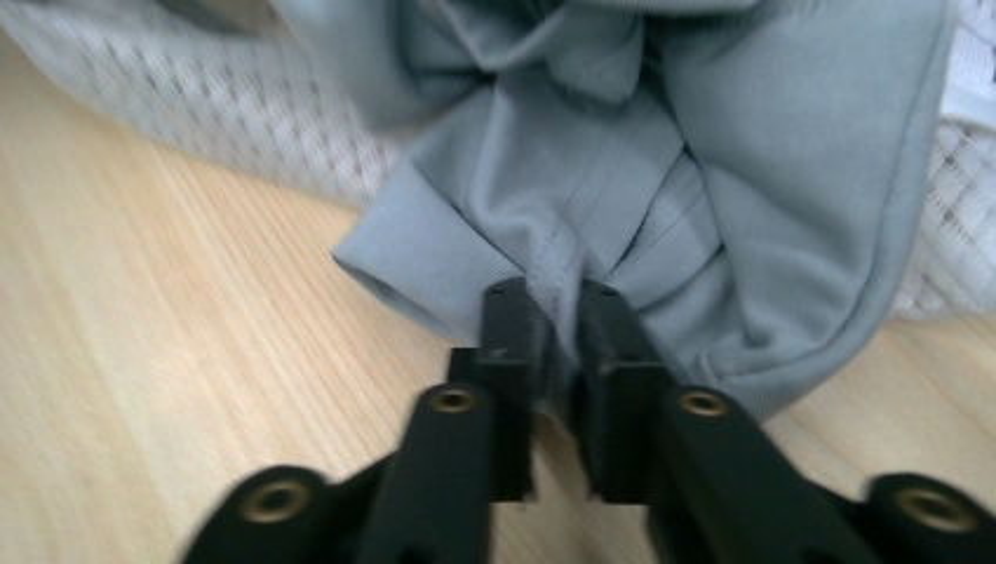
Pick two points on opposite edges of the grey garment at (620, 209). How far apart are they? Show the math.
Physical size ≈ 8.7 cm
Endpoints: (372, 209), (919, 209)
Size in the image = 919 - 372 = 547 px
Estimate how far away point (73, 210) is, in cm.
13.5
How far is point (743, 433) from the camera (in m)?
0.058
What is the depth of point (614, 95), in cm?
10.2
